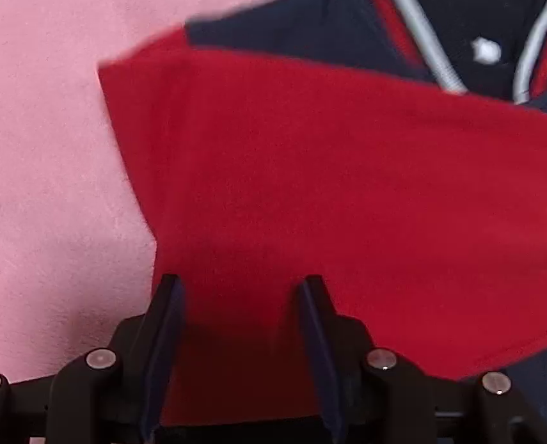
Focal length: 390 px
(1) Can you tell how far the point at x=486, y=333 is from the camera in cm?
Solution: 14.6 centimeters
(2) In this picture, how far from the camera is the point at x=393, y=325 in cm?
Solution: 13.8 centimeters
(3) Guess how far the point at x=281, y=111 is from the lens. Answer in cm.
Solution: 13.7 centimeters
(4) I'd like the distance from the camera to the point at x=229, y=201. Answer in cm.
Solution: 13.1 centimeters
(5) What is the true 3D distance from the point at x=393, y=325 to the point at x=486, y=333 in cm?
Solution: 4.8 centimeters
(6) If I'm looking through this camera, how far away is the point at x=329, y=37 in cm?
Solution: 15.2 centimeters
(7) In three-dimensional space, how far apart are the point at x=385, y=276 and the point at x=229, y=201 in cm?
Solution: 6.2 centimeters
